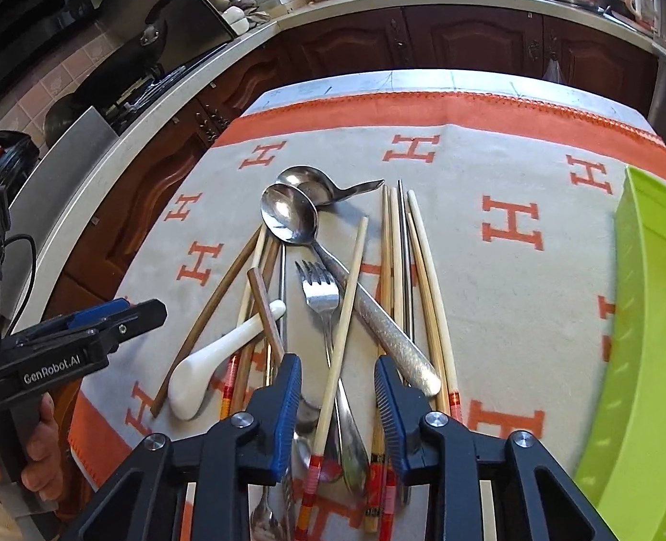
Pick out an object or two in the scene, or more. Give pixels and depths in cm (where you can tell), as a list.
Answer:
- white ceramic spoon [207, 366]: 17.6 cm
- pale chopstick [346, 299]: 17.8 cm
- lime green tray [659, 347]
- fork [320, 290]: 19.1 cm

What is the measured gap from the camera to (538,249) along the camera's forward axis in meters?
0.166

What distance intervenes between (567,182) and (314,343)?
0.806 feet

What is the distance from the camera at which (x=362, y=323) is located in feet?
0.587

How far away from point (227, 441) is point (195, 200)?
323 mm

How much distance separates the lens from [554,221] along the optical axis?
17.2 cm

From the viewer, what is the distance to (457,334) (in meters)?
0.157

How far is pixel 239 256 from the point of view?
0.780 feet

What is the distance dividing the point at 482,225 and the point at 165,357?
27.1 centimetres

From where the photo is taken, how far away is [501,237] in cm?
18.0

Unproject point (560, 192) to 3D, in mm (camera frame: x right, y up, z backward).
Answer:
(185, 68, -182)

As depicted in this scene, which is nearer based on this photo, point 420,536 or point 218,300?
point 420,536

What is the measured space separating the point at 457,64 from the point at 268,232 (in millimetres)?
753

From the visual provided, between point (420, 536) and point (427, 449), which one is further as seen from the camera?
point (420, 536)

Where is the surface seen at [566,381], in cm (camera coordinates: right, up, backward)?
(13.3, -6.0, -11.9)

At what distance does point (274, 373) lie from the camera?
175 millimetres

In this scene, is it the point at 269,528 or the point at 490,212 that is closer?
the point at 269,528

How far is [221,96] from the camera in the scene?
1.757ft
